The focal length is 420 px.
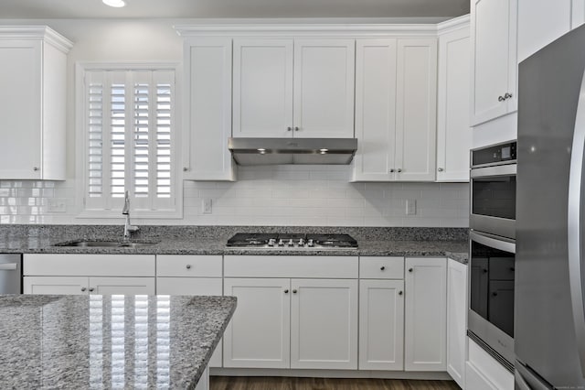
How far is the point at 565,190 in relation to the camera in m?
1.06

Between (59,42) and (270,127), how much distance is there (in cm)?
179

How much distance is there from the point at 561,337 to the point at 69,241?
3344 millimetres

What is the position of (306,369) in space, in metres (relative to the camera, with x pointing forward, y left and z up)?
(2.83, -0.10, -1.17)

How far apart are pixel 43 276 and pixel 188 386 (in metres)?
2.48

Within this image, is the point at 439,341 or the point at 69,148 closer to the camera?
the point at 439,341

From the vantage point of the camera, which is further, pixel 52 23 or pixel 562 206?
pixel 52 23

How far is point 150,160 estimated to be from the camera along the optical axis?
3418 mm

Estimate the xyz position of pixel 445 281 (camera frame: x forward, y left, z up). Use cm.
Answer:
(275, -100, -56)

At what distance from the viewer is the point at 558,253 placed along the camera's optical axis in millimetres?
1091

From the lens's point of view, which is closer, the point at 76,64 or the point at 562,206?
the point at 562,206

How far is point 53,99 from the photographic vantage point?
3234 mm

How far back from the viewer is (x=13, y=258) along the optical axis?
9.11 feet

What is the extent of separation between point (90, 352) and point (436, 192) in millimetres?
2914

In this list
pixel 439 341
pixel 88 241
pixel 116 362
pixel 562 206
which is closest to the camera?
pixel 116 362

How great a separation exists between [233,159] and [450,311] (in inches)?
71.3

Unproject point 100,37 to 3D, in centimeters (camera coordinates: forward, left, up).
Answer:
(343, 156, 128)

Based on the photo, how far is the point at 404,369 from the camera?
279 centimetres

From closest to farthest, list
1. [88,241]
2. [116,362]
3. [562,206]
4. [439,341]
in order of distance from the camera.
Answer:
[116,362], [562,206], [439,341], [88,241]

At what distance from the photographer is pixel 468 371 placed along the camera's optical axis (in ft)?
7.29

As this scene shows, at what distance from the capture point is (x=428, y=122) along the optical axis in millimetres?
3012

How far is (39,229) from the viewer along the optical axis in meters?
3.41

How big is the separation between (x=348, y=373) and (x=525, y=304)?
1.81 meters
